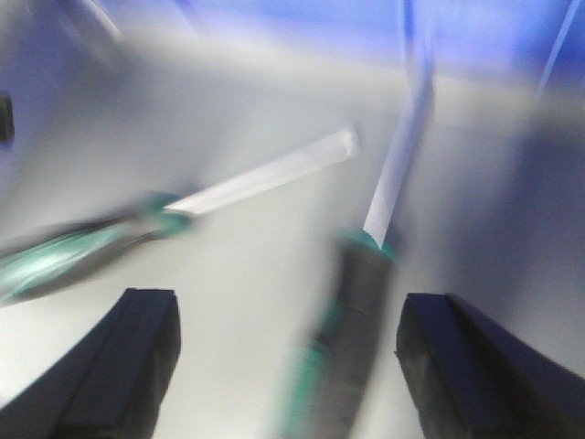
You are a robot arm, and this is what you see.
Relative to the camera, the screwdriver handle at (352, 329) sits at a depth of 20.6cm.
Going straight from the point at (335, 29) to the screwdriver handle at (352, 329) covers 15.9cm.
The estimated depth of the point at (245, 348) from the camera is 23.9cm.
